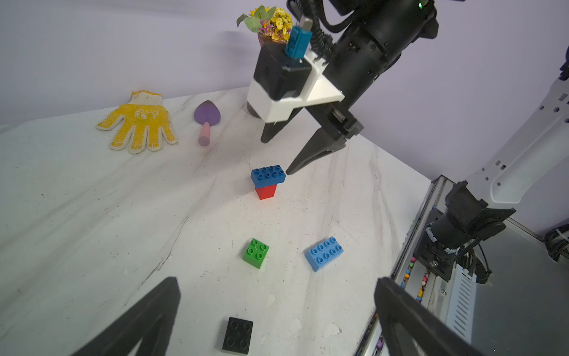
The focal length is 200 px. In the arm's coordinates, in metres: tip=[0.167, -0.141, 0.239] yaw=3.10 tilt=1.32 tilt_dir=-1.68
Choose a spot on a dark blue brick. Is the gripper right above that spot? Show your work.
Dark blue brick: pixel (268, 176)
Where the gripper would land: below the image
Offset right in the image ≈ 0.014 m
Offset up in the image ≈ 0.254 m
Image right, in the arm's axes = (cos(yaw), sin(yaw)) = (cos(3.10), sin(3.10)) = (-0.999, 0.042)
Image up, in the arm's axes = (-sin(yaw), cos(yaw)) = (-0.042, -0.999)
Move = offset right × image right + offset up × image up = 0.014 × (-0.999, 0.042) + 0.254 × (-0.042, -0.999) = (-0.025, -0.253) m
Target = tip + move = (0.167, -0.141) + (-0.025, -0.253) = (0.142, -0.394) m
Distance to move = √((-0.025)² + (-0.253)²) = 0.254 m
Lined up (within 0.02 m)? 0.254 ≥ 0.02, so no
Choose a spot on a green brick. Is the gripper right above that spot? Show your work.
Green brick: pixel (255, 253)
Where the gripper would land: below the image
Offset right in the image ≈ 0.009 m
Offset up in the image ≈ 0.126 m
Image right, in the arm's axes = (cos(yaw), sin(yaw)) = (cos(3.10), sin(3.10)) = (-0.999, 0.042)
Image up, in the arm's axes = (-sin(yaw), cos(yaw)) = (-0.042, -0.999)
Move = offset right × image right + offset up × image up = 0.009 × (-0.999, 0.042) + 0.126 × (-0.042, -0.999) = (-0.014, -0.125) m
Target = tip + move = (0.167, -0.141) + (-0.014, -0.125) = (0.153, -0.266) m
Distance to move = √((-0.014)² + (-0.125)²) = 0.126 m
Lined up (within 0.02 m)? 0.126 ≥ 0.02, so no
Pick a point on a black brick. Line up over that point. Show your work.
Black brick: pixel (237, 335)
Where the gripper would land: below the image
Offset right in the image ≈ -0.005 m
Offset up in the image ≈ 0.024 m
Image right, in the arm's axes = (cos(yaw), sin(yaw)) = (cos(3.10), sin(3.10)) = (-0.999, 0.042)
Image up, in the arm's axes = (-sin(yaw), cos(yaw)) = (-0.042, -0.999)
Move = offset right × image right + offset up × image up = -0.005 × (-0.999, 0.042) + 0.024 × (-0.042, -0.999) = (0.004, -0.024) m
Target = tip + move = (0.167, -0.141) + (0.004, -0.024) = (0.171, -0.165) m
Distance to move = √(0.004² + (-0.024)²) = 0.024 m
Already lined up (within 0.02 m)? 0.024 ≥ 0.02, so no
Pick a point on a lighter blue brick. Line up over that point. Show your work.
Lighter blue brick: pixel (323, 253)
Where the gripper would land: below the image
Offset right in the image ≈ 0.127 m
Offset up in the image ≈ 0.140 m
Image right, in the arm's axes = (cos(yaw), sin(yaw)) = (cos(3.10), sin(3.10)) = (-0.999, 0.042)
Image up, in the arm's axes = (-sin(yaw), cos(yaw)) = (-0.042, -0.999)
Move = offset right × image right + offset up × image up = 0.127 × (-0.999, 0.042) + 0.140 × (-0.042, -0.999) = (-0.133, -0.135) m
Target = tip + move = (0.167, -0.141) + (-0.133, -0.135) = (0.034, -0.276) m
Distance to move = √((-0.133)² + (-0.135)²) = 0.190 m
Already lined up (within 0.02 m)? 0.190 ≥ 0.02, so no
